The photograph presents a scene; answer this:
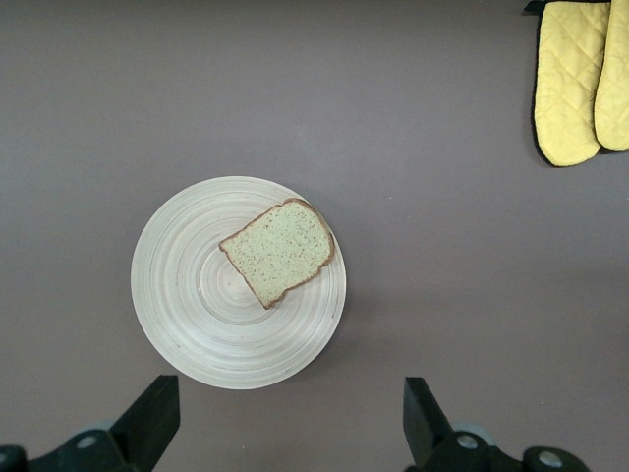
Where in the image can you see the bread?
(279, 252)

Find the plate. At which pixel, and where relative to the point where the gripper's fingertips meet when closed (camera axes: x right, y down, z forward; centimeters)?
(196, 316), offset (-16.8, 4.9, 39.4)

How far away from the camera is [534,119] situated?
53.9 centimetres

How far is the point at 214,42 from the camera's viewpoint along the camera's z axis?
54.1 centimetres

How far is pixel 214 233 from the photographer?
0.548 m

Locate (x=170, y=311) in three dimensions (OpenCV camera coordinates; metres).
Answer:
(-0.213, 0.103, 0.550)

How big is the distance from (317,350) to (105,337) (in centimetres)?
32.6

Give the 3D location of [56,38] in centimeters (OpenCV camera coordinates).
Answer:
(-37.6, -29.0, 54.4)

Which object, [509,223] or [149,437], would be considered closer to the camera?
[149,437]

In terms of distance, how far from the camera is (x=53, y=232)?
0.565 m

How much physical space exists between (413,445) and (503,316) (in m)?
0.485

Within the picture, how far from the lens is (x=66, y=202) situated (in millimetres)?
561

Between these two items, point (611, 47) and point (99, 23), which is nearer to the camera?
point (611, 47)

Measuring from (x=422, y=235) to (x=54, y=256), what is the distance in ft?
1.798

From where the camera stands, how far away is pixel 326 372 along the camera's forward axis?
57.3cm

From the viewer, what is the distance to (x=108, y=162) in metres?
0.556

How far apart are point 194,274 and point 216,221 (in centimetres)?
8.6

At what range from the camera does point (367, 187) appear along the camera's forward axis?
552 mm

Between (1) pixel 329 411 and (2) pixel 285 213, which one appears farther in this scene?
(1) pixel 329 411
